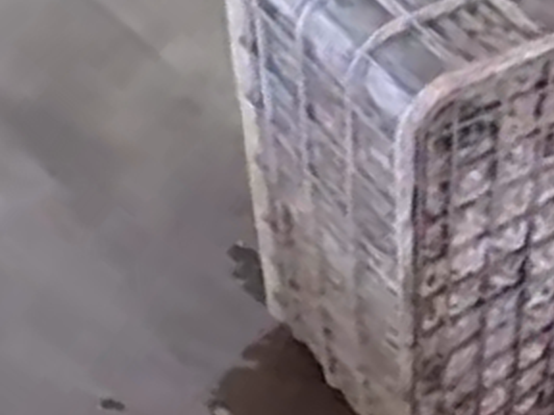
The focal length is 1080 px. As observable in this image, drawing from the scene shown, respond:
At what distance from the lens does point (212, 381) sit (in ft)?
3.961

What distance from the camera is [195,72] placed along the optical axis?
1483 mm

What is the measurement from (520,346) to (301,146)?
270mm

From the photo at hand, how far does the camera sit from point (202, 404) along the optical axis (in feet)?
3.882

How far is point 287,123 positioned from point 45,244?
0.539 metres

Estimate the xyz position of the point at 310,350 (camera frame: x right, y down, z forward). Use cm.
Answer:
(3.7, 15.1, 114.9)

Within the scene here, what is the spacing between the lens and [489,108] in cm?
73.7

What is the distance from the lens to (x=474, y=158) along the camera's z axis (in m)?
0.764

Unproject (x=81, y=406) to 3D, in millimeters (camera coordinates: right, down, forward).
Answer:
(-209, 216, 1212)

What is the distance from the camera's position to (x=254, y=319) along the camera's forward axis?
4.085ft

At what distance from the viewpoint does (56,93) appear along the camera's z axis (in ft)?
4.960

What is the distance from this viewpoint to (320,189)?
3.008 ft

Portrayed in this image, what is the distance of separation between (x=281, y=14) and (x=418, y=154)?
19.0 centimetres

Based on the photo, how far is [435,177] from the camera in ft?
2.488

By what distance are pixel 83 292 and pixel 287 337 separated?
0.280 m

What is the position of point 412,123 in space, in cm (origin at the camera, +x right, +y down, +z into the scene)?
(9.0, -5.5, 70.9)

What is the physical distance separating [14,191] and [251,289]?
1.151 feet

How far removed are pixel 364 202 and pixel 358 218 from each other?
1.11 inches
